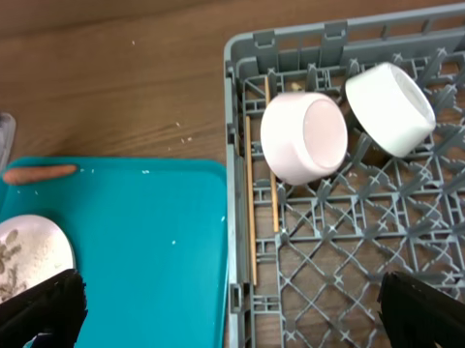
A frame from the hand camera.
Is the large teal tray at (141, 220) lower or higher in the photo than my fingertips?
higher

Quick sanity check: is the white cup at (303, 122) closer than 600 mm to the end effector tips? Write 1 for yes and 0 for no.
1

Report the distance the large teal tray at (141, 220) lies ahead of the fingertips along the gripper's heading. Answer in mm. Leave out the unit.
329

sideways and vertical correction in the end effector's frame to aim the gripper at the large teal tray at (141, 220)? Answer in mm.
140 to the left, then 193 down

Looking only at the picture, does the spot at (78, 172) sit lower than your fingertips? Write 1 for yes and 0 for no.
0

